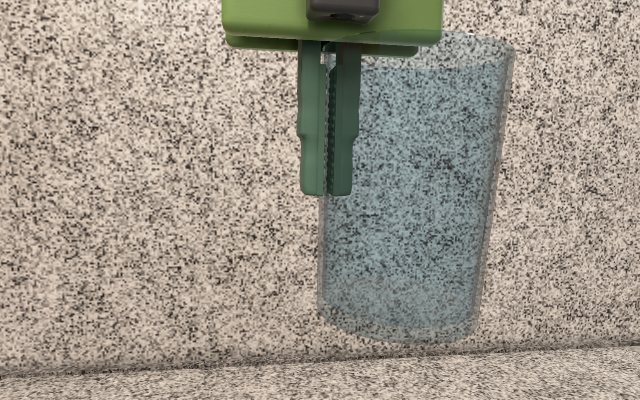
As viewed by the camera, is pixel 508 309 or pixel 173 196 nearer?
pixel 173 196

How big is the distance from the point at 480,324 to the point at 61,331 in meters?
1.067

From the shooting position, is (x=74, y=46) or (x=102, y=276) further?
(x=102, y=276)

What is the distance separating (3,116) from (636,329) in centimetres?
174.6

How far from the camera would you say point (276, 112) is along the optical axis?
108.9 cm

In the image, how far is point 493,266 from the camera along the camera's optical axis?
48.40 inches

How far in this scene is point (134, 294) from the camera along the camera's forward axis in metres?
1.092

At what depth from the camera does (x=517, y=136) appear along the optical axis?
1.192m

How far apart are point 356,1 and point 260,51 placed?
0.915m

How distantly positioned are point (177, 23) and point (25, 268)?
0.662 m

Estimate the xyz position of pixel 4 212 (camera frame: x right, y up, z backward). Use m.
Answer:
(-0.712, -0.028, -1.025)

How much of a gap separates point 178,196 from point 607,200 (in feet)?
3.760

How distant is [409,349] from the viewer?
48.11 inches

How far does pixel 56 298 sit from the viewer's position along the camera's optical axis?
3.495 feet

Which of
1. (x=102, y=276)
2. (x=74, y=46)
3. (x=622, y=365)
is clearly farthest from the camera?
(x=622, y=365)

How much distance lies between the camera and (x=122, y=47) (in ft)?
3.343

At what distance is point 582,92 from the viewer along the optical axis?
3.953 feet

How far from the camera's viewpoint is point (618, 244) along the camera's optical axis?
4.201ft

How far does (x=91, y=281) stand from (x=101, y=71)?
486 mm

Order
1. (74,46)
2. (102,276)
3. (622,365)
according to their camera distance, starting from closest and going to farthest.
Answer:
(74,46), (102,276), (622,365)

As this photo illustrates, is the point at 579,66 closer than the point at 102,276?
No

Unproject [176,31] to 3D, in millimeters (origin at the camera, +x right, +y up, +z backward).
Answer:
(-326, 383, -1032)

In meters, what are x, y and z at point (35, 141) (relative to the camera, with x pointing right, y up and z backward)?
(-0.636, 0.131, -1.016)
